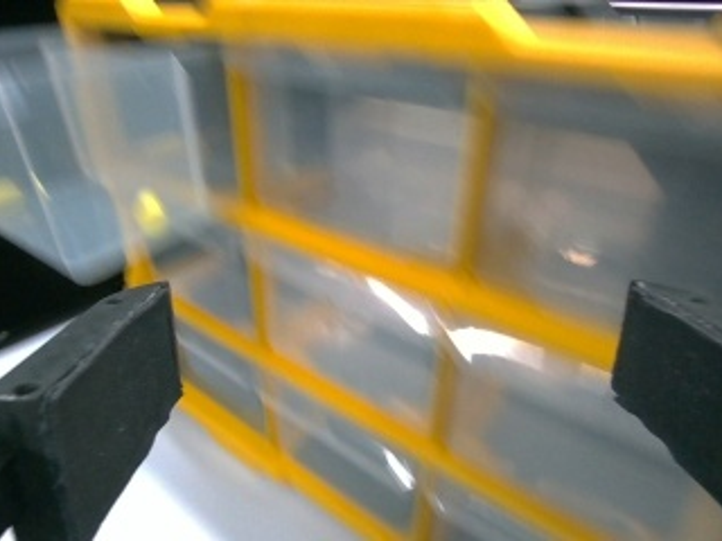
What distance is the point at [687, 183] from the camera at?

The camera is 14.3 centimetres from the point at [687, 183].

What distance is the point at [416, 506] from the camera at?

The camera is 27.0 centimetres from the point at [416, 506].

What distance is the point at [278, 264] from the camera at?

The camera is 25.9 centimetres from the point at [278, 264].

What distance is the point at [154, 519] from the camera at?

The camera is 32.7 centimetres from the point at [154, 519].

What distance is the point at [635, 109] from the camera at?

The camera is 14.1 centimetres from the point at [635, 109].

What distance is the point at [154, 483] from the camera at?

The camera is 35.0 centimetres from the point at [154, 483].

